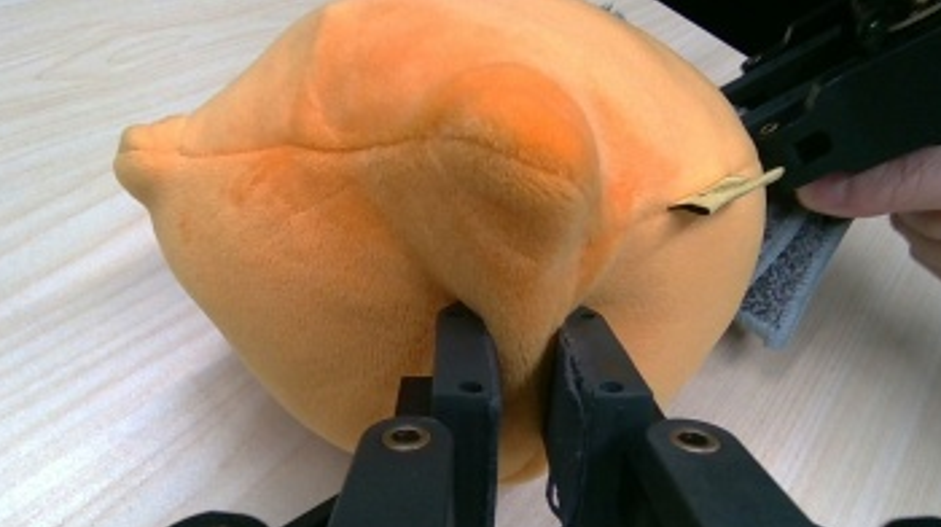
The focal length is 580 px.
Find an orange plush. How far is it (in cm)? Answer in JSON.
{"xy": [447, 151], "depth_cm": 8.3}
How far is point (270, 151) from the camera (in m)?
0.10
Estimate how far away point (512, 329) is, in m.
0.09
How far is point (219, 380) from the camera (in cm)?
16.9
